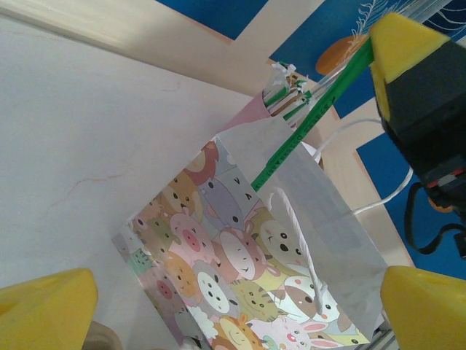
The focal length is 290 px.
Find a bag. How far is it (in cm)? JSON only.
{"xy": [222, 271], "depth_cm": 29.3}
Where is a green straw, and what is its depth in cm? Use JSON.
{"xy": [362, 57], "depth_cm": 17.8}
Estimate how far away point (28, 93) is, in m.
0.427
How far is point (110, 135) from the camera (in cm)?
48.5
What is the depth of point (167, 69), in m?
0.694
